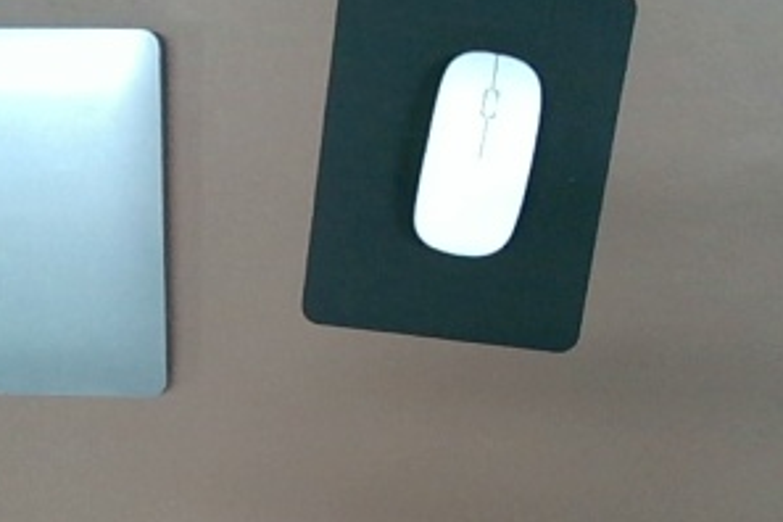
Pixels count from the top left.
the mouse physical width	5.8 centimetres.
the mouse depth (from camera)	55.5 centimetres.
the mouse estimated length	11.2 centimetres.
